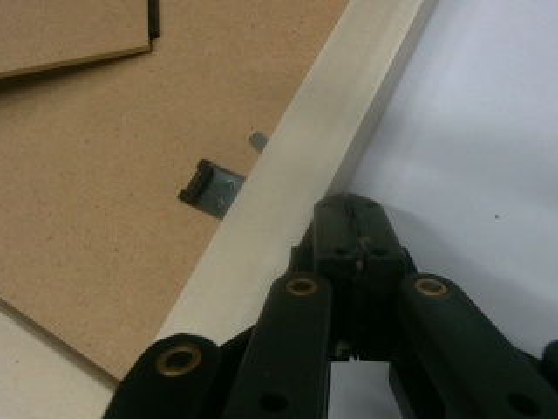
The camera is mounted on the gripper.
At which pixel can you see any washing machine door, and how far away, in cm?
This photo doesn't show any washing machine door.

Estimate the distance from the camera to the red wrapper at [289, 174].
I can't answer that: there isn't a red wrapper in the photo.

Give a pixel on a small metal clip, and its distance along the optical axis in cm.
[210, 189], 12 cm

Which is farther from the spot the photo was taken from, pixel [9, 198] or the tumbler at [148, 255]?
No tumbler in view, so I can't say.

